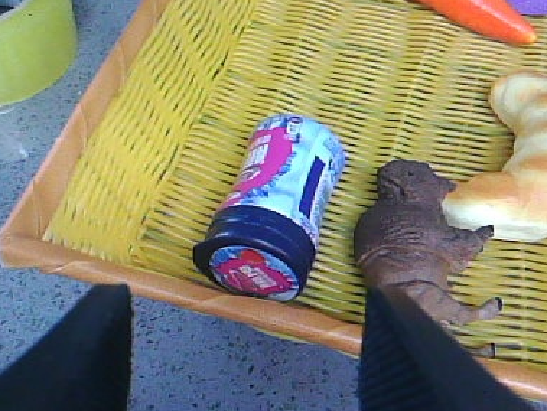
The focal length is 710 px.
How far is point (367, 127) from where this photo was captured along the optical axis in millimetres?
394

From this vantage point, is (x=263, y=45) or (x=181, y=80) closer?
(x=181, y=80)

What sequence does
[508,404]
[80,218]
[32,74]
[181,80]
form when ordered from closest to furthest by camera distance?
[508,404], [80,218], [181,80], [32,74]

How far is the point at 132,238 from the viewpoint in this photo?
0.324 metres

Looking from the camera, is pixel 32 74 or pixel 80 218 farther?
pixel 32 74

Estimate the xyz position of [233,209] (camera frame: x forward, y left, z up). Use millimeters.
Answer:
(299, 17, -2)

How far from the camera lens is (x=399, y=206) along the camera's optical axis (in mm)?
327

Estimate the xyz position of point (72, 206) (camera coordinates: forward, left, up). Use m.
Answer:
(0.285, 0.081, -0.001)

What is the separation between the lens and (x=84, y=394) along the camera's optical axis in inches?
3.27

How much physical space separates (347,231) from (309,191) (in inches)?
2.03

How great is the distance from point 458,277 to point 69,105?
23.1 centimetres

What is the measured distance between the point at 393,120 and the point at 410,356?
31.7 centimetres

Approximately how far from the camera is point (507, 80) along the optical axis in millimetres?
391

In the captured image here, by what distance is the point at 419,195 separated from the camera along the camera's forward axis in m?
0.329

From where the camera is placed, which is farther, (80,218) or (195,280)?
(195,280)

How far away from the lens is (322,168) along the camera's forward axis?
322 mm

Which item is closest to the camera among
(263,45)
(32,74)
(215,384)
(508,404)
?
(508,404)

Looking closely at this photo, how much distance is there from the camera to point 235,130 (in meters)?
0.383

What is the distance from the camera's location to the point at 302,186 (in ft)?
1.013

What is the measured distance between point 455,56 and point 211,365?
0.240 meters

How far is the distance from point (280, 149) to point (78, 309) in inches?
8.87

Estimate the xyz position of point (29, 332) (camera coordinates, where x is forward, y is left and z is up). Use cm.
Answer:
(31.9, 10.9, -5.7)

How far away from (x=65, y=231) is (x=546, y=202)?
215 mm
